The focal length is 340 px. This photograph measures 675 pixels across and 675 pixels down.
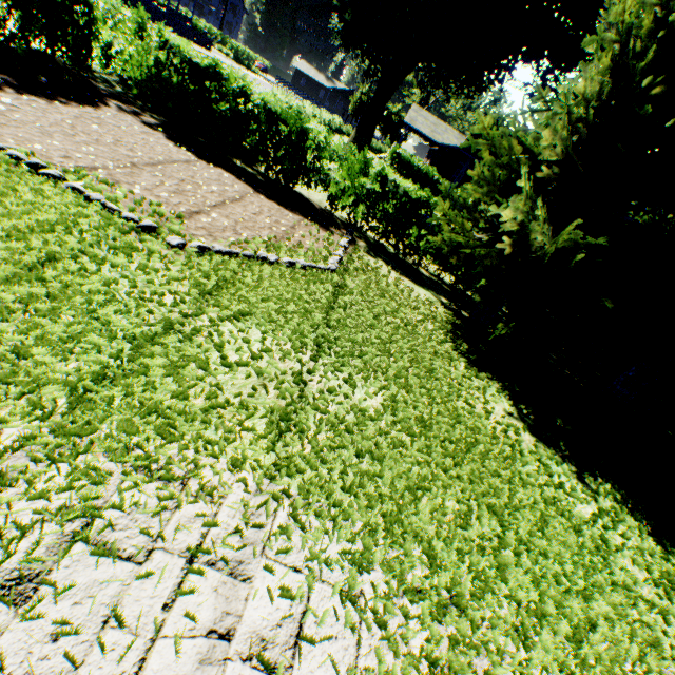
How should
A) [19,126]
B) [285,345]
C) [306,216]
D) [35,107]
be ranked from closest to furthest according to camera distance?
[285,345] → [19,126] → [35,107] → [306,216]

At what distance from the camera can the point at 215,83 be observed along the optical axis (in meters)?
9.06

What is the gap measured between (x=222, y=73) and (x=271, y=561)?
1018cm

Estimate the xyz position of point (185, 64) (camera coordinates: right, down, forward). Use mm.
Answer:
(-4025, -7201, 8914)

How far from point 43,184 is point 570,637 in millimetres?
7174

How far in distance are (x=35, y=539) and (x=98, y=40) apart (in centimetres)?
1107

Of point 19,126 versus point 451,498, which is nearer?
point 451,498

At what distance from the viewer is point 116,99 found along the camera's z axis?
8258 millimetres

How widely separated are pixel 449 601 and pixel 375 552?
0.70 m

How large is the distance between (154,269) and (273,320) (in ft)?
4.80

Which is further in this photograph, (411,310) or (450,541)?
(411,310)

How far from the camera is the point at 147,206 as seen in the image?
500cm

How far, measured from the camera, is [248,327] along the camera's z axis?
13.0ft

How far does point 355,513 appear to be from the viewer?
2.70 meters

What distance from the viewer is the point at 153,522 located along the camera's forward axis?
6.79 feet

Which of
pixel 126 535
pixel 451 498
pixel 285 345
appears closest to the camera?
pixel 126 535

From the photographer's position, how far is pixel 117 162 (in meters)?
5.63

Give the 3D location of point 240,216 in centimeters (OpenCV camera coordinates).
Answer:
(-184, -230, 644)

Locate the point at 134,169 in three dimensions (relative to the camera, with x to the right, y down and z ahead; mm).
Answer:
(-3464, -2870, 5758)

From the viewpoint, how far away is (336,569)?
2.38m

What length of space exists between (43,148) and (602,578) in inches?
348

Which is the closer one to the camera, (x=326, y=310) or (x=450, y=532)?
(x=450, y=532)

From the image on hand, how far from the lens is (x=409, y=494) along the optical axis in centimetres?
317
